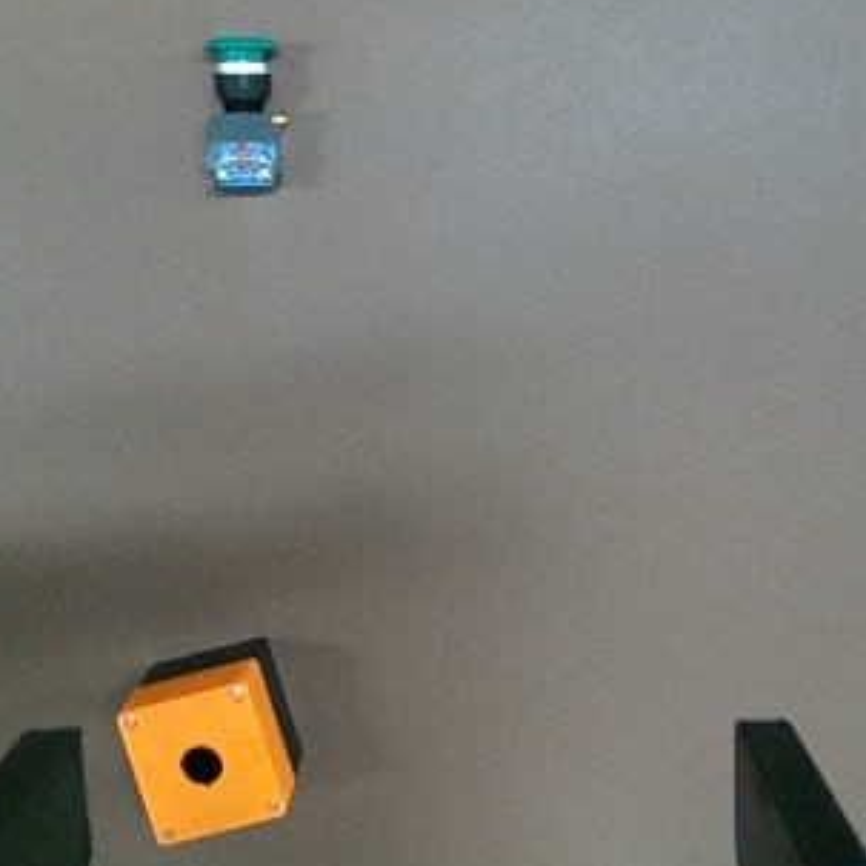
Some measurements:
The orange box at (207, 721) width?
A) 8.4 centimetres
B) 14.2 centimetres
A
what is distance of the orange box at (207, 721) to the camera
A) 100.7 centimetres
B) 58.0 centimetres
B
